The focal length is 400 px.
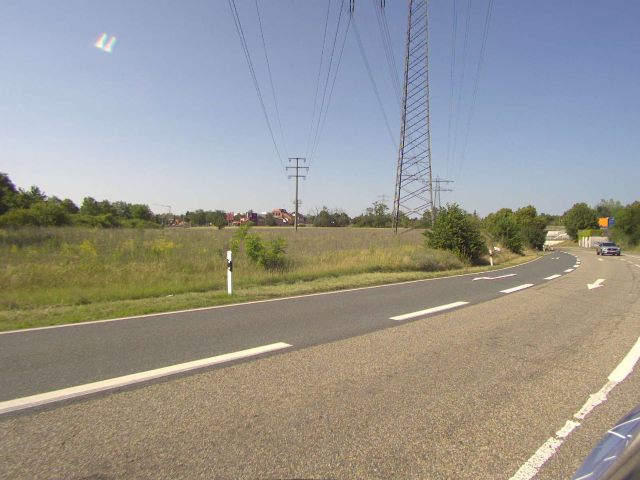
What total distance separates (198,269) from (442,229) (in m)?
19.5

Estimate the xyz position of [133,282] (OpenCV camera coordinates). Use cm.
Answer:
(-533, 118, 1116)

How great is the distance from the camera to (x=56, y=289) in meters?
10.1

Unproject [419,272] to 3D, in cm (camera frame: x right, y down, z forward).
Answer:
(445, 141, 1815)

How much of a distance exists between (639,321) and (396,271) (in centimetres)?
1050

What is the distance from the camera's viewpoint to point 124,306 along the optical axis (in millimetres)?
8392

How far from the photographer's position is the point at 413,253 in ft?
76.1

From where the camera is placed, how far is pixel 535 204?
264 ft

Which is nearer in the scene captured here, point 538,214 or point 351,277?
point 351,277

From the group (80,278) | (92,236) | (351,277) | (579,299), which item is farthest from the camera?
(92,236)

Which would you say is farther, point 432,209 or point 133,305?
point 432,209

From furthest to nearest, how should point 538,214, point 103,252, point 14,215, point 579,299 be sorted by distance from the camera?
point 538,214 → point 14,215 → point 103,252 → point 579,299

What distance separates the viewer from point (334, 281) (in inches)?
527

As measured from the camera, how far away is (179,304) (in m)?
8.45

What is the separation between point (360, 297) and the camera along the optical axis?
10.2 m

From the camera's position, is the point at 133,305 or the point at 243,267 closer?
the point at 133,305

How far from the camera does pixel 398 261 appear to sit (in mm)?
18875

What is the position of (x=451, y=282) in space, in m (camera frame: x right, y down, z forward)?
(4.64, 1.44, 14.34)

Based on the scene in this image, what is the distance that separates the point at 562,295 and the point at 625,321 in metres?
3.67

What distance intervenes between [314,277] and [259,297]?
4405 mm

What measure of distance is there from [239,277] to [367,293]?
392 cm

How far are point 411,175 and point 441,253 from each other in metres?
40.6

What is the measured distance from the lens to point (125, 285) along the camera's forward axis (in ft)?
36.4
